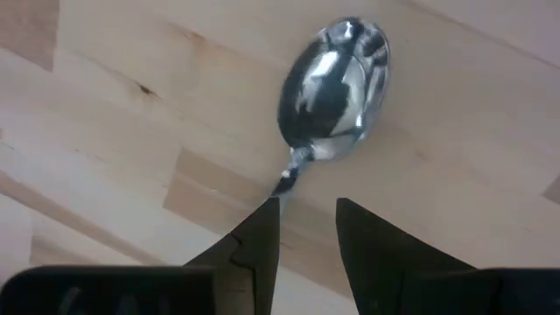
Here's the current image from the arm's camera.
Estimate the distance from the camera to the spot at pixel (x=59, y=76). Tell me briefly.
13.9 cm from the camera.

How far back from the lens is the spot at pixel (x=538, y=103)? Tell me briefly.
Its depth is about 10.7 cm.

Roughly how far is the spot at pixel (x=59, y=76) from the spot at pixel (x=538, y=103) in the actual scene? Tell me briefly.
Estimated: 21.0 cm.

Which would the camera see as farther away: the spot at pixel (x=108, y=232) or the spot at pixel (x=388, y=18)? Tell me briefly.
Farther: the spot at pixel (x=108, y=232)

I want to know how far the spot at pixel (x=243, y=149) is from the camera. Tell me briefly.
Somewhere near 13.4 cm.

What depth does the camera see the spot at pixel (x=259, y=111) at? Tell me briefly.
About 12.7 cm.

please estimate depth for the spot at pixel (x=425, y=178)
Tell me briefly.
About 12.3 cm from the camera.

